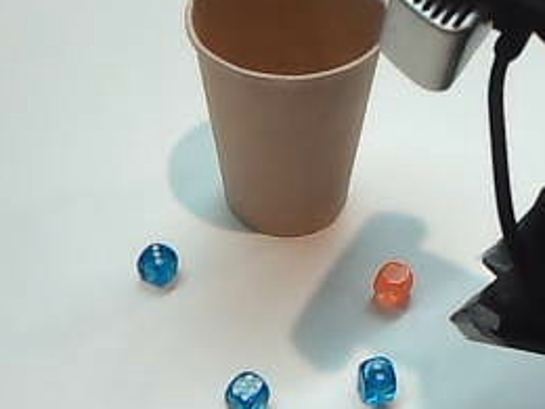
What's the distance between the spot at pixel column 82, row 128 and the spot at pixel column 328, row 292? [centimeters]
About 14.2 centimetres
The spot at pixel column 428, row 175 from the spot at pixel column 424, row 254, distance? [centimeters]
About 4.6 centimetres
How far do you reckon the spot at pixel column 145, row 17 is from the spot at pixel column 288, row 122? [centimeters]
About 18.4 centimetres
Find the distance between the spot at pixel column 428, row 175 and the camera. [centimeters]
About 41.6 centimetres
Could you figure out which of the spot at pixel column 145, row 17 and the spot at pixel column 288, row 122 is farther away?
The spot at pixel column 145, row 17
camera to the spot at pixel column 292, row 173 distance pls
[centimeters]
About 35.9 centimetres
